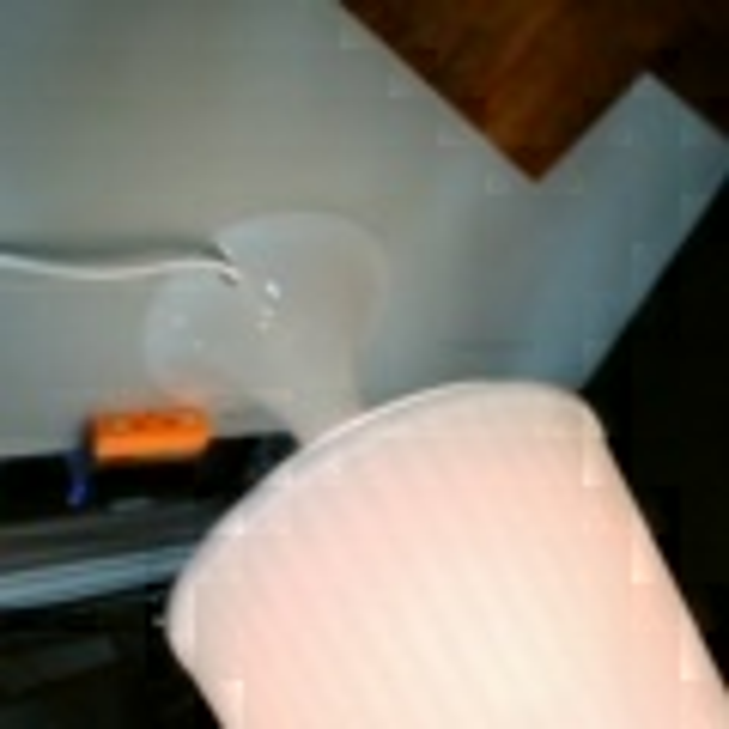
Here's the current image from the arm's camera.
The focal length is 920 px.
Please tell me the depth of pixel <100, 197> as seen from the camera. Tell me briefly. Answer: Somewhere near 0.372 m.
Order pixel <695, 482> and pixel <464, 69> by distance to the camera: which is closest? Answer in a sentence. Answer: Pixel <464, 69> is closer to the camera.
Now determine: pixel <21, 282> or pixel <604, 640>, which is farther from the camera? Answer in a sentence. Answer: Pixel <21, 282> lies farther out.
